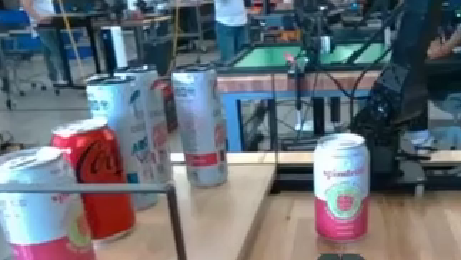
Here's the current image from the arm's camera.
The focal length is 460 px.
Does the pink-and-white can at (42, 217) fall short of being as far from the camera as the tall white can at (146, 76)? yes
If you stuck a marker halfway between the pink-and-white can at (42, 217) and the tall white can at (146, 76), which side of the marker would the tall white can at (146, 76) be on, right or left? right
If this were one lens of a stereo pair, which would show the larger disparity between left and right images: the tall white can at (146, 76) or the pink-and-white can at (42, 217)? the pink-and-white can
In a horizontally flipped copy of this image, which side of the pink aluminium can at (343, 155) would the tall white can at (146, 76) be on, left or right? right
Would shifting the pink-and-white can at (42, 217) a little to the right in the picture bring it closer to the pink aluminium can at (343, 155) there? yes
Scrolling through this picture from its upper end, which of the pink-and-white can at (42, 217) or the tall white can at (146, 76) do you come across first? the tall white can
